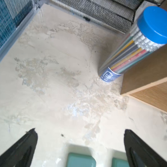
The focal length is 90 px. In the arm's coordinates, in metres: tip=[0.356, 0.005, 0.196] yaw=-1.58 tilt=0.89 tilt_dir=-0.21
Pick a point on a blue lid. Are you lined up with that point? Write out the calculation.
Blue lid: pixel (158, 25)
Going straight down, the gripper lands at: (66, 127)
Error right in the image: about 0.122 m
Error up in the image: about 0.146 m
Image right, in the arm's axes = (cos(yaw), sin(yaw)) = (cos(-1.58), sin(-1.58)) = (-0.009, -1.000)
Image up, in the arm's axes = (-sin(yaw), cos(yaw)) = (1.000, -0.009)
Move = error right * image right + error up * image up = 0.122 * (-0.009, -1.000) + 0.146 * (1.000, -0.009) = (0.145, -0.123) m
New position = tip + move = (0.356, 0.005) + (0.145, -0.123) = (0.501, -0.118) m
Distance to move = sqrt(0.145^2 + (-0.123)^2) = 0.190 m
Lined up (within 0.02 m)? 0.190 >= 0.02, so no
